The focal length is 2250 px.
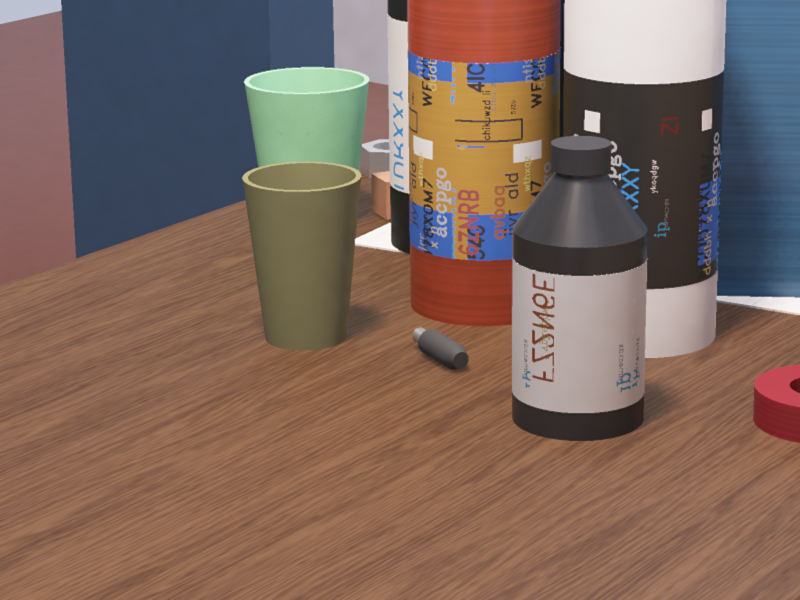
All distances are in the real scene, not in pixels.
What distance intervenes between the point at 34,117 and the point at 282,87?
4454 mm

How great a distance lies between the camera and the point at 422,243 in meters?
1.309

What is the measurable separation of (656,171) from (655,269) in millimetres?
55

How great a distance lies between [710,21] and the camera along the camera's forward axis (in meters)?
1.203

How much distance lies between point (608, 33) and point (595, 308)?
0.568ft

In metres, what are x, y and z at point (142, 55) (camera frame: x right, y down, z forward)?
(-0.424, -0.402, 3.696)

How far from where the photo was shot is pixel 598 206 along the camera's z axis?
110.5cm

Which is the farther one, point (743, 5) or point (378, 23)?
point (378, 23)

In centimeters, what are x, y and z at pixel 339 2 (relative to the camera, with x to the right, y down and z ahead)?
(-16.8, -82.8, 625.5)

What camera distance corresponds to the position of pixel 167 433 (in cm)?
114.5

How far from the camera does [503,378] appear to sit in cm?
121.8

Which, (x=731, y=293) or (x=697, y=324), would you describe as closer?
(x=697, y=324)

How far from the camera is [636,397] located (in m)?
1.137

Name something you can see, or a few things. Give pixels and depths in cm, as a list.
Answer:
- plug (441, 348): 123.1 cm

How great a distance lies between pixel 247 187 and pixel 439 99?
12.1 cm

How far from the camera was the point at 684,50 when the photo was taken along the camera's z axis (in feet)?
3.929

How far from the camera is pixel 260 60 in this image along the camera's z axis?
3.551m

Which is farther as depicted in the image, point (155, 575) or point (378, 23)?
point (378, 23)
